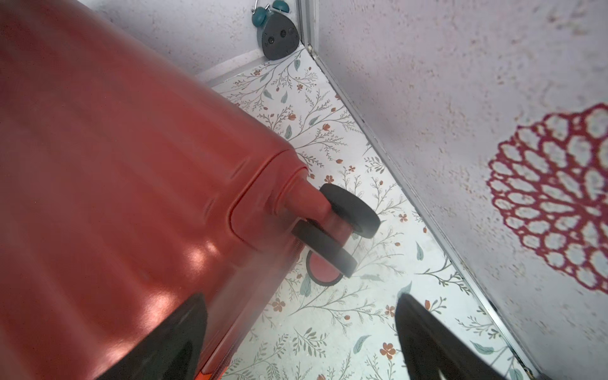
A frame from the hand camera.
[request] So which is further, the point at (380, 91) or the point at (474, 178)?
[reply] It would be the point at (380, 91).
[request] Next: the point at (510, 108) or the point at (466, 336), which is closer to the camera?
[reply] I'd say the point at (510, 108).
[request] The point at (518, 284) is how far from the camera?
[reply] Looks like 28.9 centimeters.
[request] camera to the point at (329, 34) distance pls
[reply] It's about 46.6 centimeters away.
